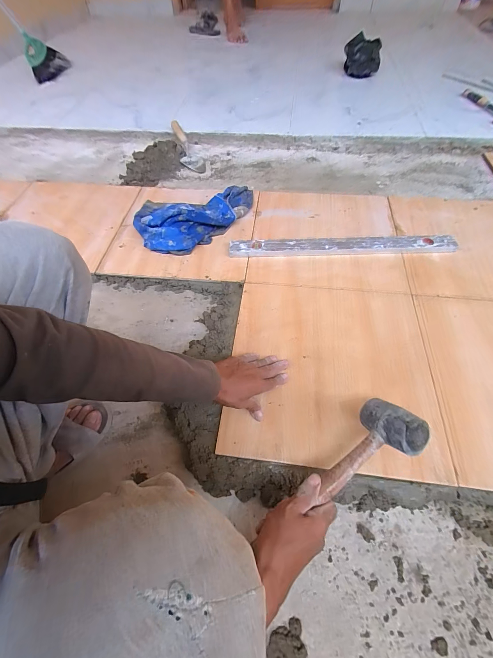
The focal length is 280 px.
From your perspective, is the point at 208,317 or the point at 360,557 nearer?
the point at 360,557

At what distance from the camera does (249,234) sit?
2.598 feet

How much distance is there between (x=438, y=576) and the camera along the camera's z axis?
0.413 metres

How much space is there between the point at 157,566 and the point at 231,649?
1.84 inches

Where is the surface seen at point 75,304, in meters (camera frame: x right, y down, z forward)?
(-0.221, -0.032, 0.358)

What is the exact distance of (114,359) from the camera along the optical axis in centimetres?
31.8

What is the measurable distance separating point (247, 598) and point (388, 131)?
1.374m

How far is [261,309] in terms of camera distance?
2.107ft

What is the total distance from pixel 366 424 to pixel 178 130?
4.122 feet

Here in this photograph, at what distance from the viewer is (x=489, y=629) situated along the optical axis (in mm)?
381

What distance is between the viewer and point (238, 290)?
2.252 feet

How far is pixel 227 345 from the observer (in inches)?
23.56

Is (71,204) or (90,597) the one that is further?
(71,204)

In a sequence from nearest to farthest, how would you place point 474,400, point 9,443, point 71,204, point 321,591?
1. point 9,443
2. point 321,591
3. point 474,400
4. point 71,204

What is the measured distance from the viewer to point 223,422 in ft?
1.658

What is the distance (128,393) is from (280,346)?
0.326 m

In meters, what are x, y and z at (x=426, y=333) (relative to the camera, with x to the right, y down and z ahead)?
(0.389, 0.009, 0.598)

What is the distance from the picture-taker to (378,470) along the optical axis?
0.457 metres

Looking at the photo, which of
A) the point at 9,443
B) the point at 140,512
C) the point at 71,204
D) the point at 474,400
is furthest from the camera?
the point at 71,204

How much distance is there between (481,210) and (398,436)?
0.812 meters

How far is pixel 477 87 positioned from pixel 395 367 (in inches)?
56.02

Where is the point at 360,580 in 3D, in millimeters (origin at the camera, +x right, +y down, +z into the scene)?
(170, 375, 413)

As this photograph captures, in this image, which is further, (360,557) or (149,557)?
(360,557)
